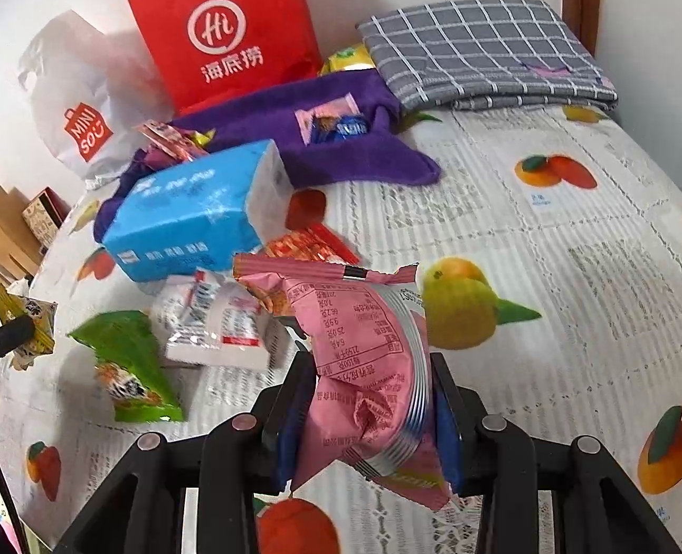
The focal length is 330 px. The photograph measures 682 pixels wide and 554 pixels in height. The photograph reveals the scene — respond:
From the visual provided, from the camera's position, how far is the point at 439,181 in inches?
9.90

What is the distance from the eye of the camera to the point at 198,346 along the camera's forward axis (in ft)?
0.60

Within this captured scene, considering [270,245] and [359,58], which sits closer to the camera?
[270,245]

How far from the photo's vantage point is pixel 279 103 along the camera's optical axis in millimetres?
403

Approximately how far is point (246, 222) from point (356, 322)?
13.9 centimetres

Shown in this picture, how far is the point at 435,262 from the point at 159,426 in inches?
8.43

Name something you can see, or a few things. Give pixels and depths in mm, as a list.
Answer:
- green packet [131, 368]: 162 mm
- pink snack packet [362, 368]: 86 mm

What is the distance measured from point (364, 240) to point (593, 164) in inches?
9.34

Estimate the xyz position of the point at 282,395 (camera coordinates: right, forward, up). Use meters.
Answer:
(-0.017, 0.085, -0.032)

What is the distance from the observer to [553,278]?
176mm

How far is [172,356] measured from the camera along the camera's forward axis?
0.18m

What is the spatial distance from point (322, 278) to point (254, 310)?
3.84 inches

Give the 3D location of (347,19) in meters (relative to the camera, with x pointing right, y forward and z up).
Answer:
(0.000, 0.407, 0.417)

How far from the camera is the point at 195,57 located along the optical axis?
353mm

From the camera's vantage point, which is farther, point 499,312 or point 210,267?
point 210,267

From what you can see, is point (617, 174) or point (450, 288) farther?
point (617, 174)

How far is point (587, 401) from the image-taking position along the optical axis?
127 millimetres

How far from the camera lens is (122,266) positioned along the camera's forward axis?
249mm
